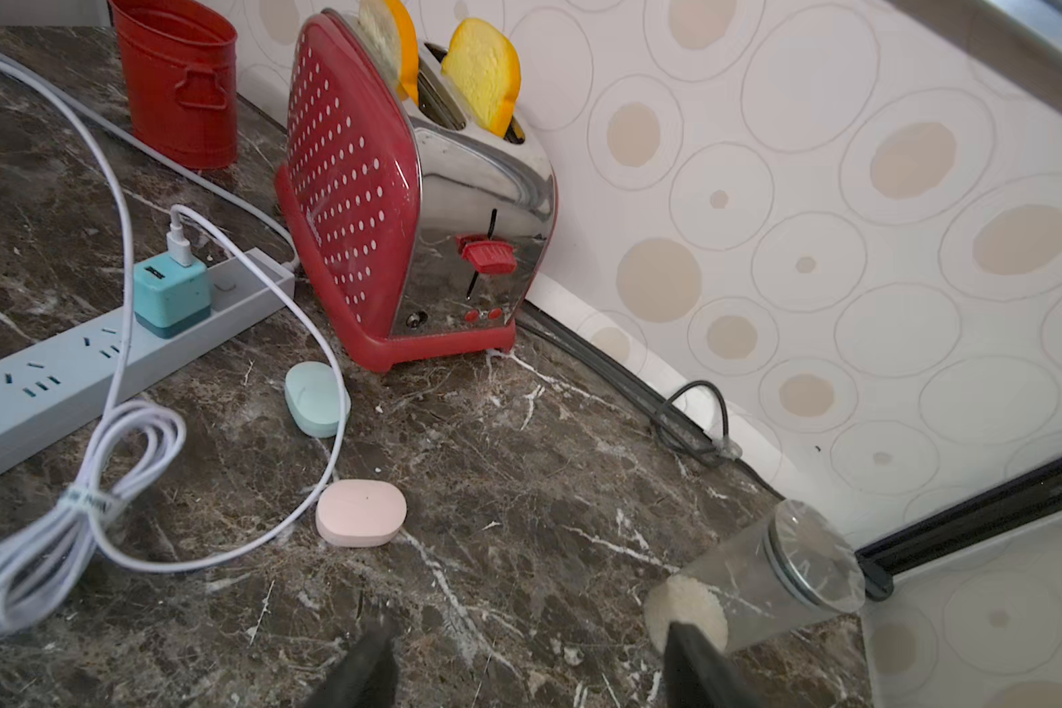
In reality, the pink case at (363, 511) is 6.0 cm wide.
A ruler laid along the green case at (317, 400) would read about 5.9 cm.
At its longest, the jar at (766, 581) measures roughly 16.0 cm.
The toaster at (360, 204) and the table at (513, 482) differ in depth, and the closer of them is the toaster.
